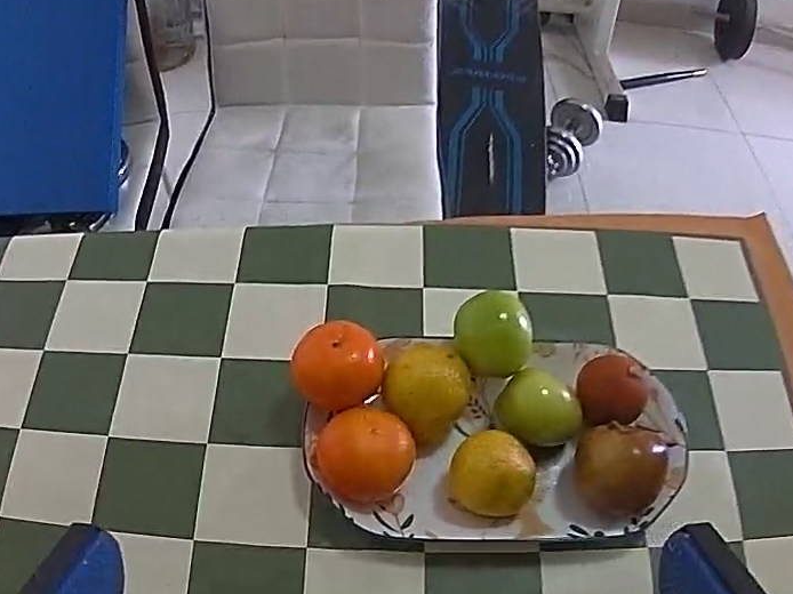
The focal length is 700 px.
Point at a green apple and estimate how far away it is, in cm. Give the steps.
Pixel: (491, 329)
Endpoints: (493, 290), (493, 376)
Apparent span = 376 - 290 = 86 px
True span: about 6.0 cm
Depth = focal length * true span / apparent span = 700 * 6.0 / 86 = 48.8 cm
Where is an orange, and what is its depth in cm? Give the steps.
Pixel: (338, 364)
Endpoints: (292, 381), (378, 349)
Apparent span = sqrt((378 - 292)^2 + (381 - 349)^2) = 92 px
True span: about 6.1 cm
Depth = focal length * true span / apparent span = 700 * 6.1 / 92 = 46.4 cm
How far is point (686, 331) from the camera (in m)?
0.56
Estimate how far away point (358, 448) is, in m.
0.44
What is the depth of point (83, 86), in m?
0.97
